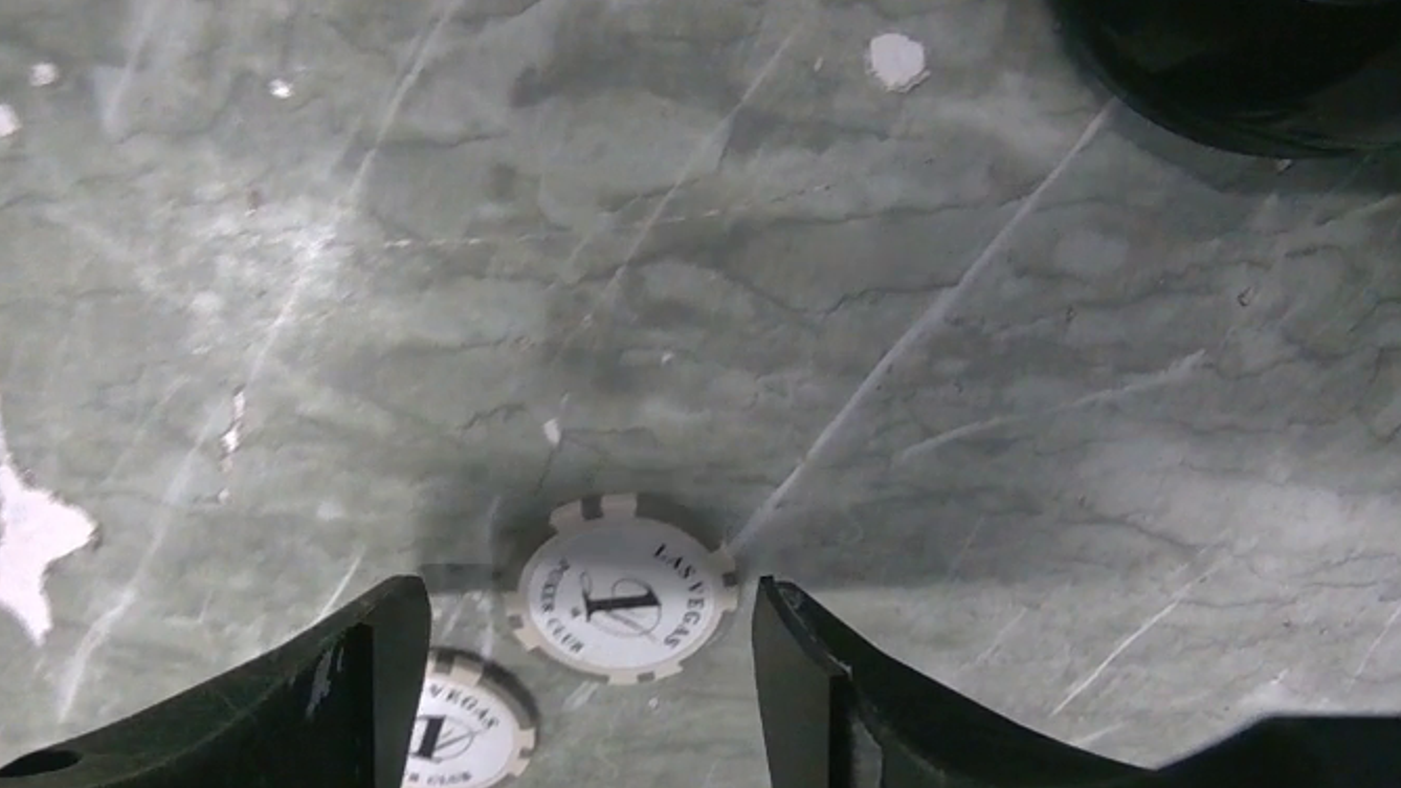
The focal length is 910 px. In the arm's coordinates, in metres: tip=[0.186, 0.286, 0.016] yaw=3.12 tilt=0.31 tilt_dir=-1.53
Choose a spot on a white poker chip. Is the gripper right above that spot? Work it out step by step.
White poker chip: pixel (625, 598)
Where the gripper would land: (593, 573)
Error right in the image ≈ 0.005 m
Error up in the image ≈ -0.006 m
Image right, in the arm's axes = (cos(yaw), sin(yaw)) = (cos(3.12), sin(3.12)) = (-1.000, 0.022)
Image up, in the arm's axes = (-sin(yaw), cos(yaw)) = (-0.022, -1.000)
Move = error right × image right + error up × image up = 0.005 × (-1.000, 0.022) + (-0.006) × (-0.022, -1.000) = (-0.005, 0.006) m
Goal = tip + move = (0.186, 0.286) + (-0.005, 0.006) = (0.181, 0.292) m
Distance to move = √((-0.005)² + 0.006²) = 0.008 m
Lined up (within 0.02 m)? 0.008 < 0.02, so yes
